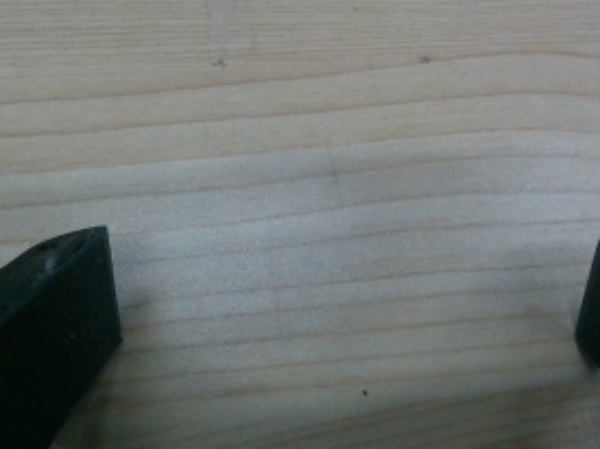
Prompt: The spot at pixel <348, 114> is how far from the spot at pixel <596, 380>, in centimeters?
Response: Approx. 8.0 centimeters

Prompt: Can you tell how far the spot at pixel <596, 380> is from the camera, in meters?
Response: Approx. 0.092 meters

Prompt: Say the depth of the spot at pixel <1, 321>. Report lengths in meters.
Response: Approx. 0.057 meters

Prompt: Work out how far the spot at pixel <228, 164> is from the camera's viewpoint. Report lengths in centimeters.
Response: Approx. 11.3 centimeters

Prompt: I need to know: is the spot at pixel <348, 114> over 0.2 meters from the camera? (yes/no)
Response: No

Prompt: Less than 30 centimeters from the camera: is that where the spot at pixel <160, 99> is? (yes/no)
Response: Yes

